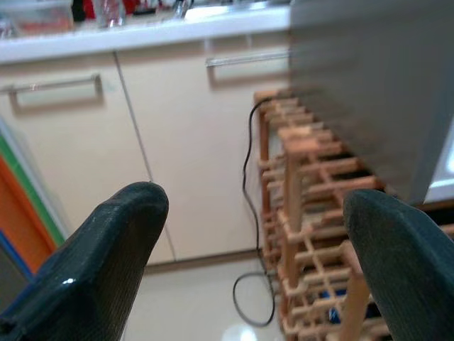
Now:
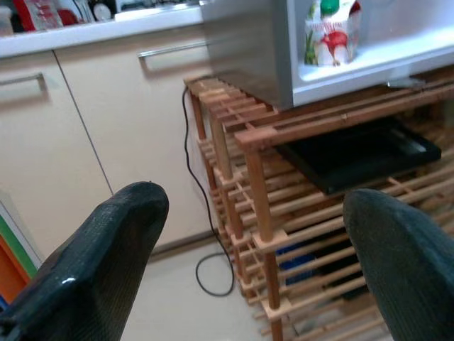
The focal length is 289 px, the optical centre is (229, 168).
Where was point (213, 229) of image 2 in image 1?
[258, 248]
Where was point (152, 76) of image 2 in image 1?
[218, 85]
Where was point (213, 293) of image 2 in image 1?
[250, 320]
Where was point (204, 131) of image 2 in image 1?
[267, 152]
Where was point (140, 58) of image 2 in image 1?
[208, 67]
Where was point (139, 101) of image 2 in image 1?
[200, 113]
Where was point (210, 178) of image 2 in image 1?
[264, 200]
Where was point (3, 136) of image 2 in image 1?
[55, 136]
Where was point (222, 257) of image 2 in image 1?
[262, 279]
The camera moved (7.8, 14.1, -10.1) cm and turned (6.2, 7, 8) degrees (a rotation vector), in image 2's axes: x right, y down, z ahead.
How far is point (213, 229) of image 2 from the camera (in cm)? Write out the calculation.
Same point in image 1: (258, 248)
Lens distortion: small
With the camera's turn undone = (258, 248) rotated by (-6.2, -7, -8) degrees = (236, 280)
Shift in y = 280 - 229 = 51 px
Pixels from centre = 280 - 168 = 112 px
Depth = (focal length * move down - pixels from centre * move ahead) / shift = (289 * 14.1 - 112 * (-10.1)) / 51 = (4074.9 - (-1131.2)) / 51 = 5206.1 / 51 = 102.1 cm
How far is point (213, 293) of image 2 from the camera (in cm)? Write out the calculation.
Same point in image 1: (250, 320)
Lens distortion: small
With the camera's turn undone = (250, 320) rotated by (-6.2, -7, -8) degrees = (239, 359)
Shift in y = 359 - 293 = 66 px
Pixels from centre = 359 - 168 = 191 px
Depth = (focal length * move down - pixels from centre * move ahead) / shift = (289 * 14.1 - 191 * (-10.1)) / 66 = (4074.9 - (-1929.1)) / 66 = 6004 / 66 = 91.0 cm
